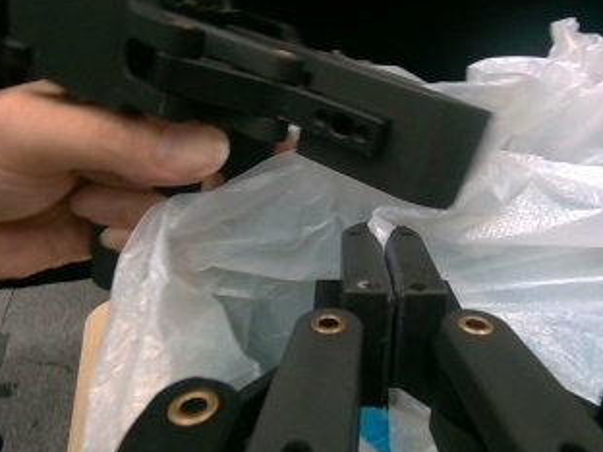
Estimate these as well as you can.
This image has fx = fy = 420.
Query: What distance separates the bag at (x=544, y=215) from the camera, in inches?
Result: 6.2 in
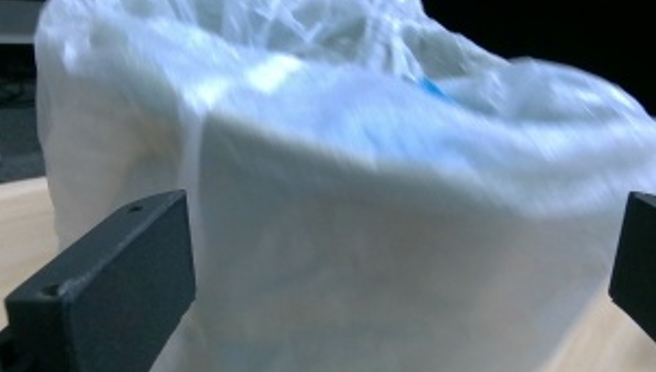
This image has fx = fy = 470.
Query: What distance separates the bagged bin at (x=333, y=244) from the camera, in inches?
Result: 5.8 in
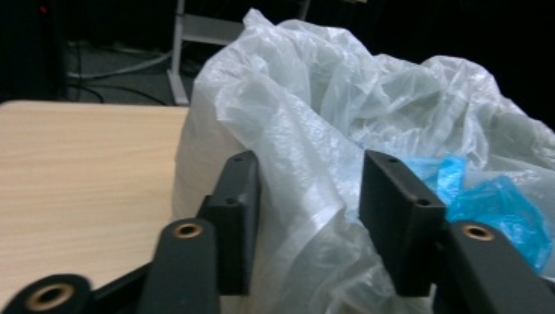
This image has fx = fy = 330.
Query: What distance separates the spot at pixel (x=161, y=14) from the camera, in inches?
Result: 85.2 in
